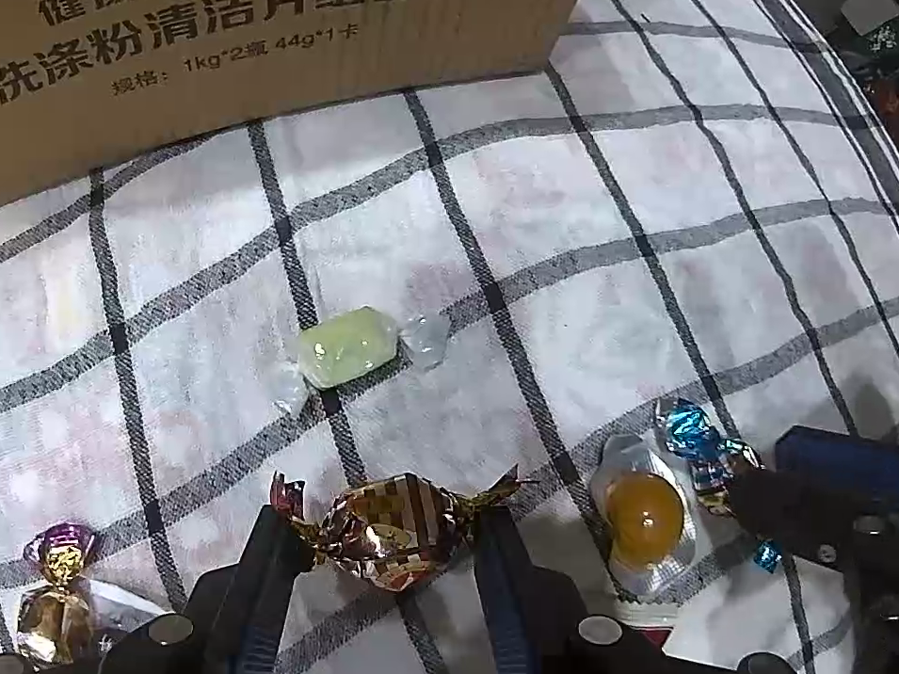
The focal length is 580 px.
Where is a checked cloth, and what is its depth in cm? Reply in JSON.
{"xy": [685, 205], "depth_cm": 18.8}
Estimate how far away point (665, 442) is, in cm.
16.5
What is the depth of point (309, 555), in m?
0.122
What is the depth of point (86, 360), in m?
0.156
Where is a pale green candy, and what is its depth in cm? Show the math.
Position in the image: (341, 350)
Edges: (299, 368), (395, 324)
Apparent size = sqrt((395 - 299)**2 + (368 - 324)**2) = 106 px
Real size ~ 2.9 cm
Depth = focal length * real size / apparent size = 580 * 2.9 / 106 = 15.9 cm
